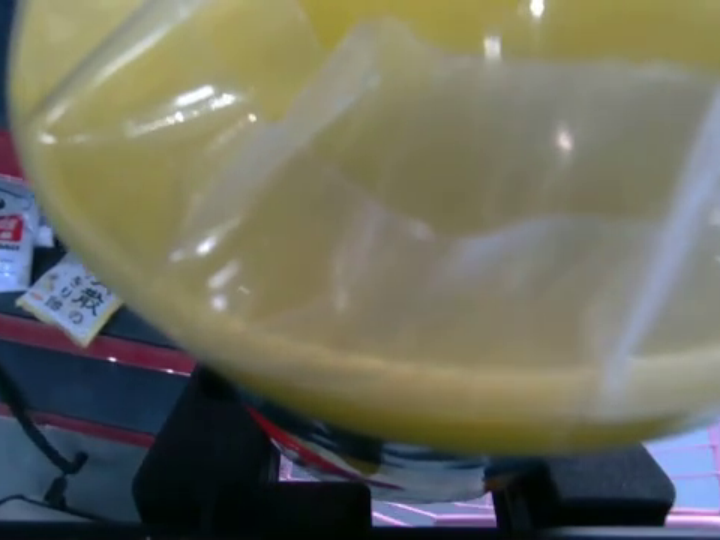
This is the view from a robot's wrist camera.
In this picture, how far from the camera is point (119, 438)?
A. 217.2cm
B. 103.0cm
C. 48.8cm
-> B
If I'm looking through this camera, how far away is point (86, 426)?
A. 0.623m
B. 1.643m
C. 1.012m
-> C
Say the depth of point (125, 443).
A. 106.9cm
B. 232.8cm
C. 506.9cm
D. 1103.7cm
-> A
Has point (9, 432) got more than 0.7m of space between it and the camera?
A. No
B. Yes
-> B
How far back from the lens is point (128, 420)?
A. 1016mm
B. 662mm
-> A
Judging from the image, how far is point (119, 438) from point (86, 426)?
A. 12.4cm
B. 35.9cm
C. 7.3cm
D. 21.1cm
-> C
